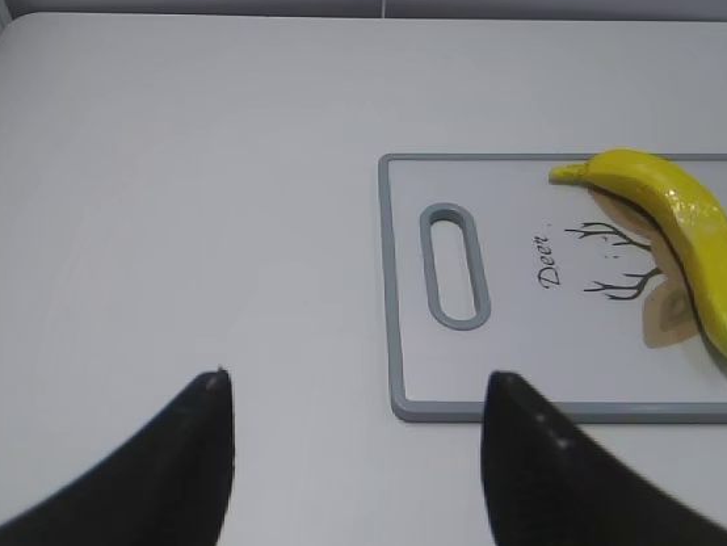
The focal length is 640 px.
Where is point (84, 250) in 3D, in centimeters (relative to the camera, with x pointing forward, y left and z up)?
(45.3, 19.8, 1.6)

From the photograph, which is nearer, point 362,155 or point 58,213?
point 58,213

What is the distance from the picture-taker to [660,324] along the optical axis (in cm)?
41.2

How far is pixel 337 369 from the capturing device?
39.4 cm

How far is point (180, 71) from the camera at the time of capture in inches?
23.44

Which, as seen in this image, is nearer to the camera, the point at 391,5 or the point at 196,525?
the point at 196,525

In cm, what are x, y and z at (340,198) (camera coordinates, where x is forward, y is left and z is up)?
(48.8, 1.8, 5.7)

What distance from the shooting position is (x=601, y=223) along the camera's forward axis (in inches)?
18.35

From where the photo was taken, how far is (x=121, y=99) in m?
0.568

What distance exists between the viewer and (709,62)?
602 mm

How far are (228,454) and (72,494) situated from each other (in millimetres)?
40

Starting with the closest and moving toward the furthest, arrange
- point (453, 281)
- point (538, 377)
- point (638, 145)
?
1. point (538, 377)
2. point (453, 281)
3. point (638, 145)

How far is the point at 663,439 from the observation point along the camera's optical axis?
1.222ft

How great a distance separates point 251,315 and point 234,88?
0.257 m

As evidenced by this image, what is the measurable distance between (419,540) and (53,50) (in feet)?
1.842

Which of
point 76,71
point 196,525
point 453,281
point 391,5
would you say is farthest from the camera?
point 391,5

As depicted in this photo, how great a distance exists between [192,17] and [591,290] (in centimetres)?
48.6

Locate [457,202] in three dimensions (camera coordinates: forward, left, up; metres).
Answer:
(0.480, -0.070, 0.052)

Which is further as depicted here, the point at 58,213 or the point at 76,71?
the point at 76,71

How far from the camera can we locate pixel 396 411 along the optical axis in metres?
0.376

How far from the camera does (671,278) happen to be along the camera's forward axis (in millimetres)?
435

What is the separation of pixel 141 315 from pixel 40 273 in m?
0.084

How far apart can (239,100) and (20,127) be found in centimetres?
18.6
